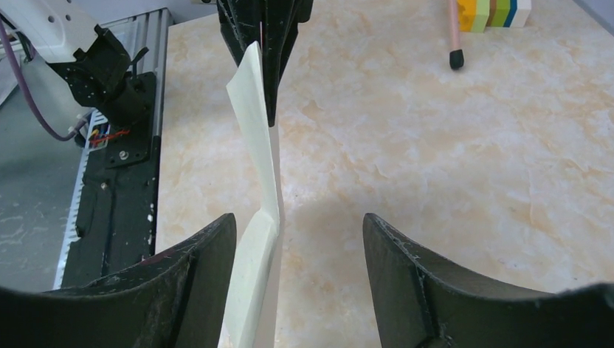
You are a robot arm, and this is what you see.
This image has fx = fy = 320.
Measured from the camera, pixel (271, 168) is 16.7 cm away.
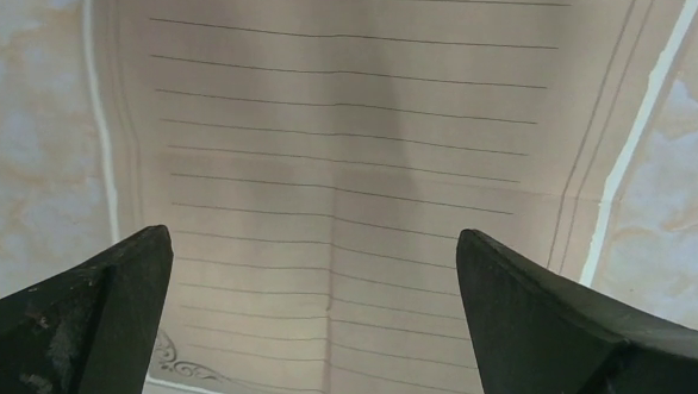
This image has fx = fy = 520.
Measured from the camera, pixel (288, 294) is 21.4 cm away.
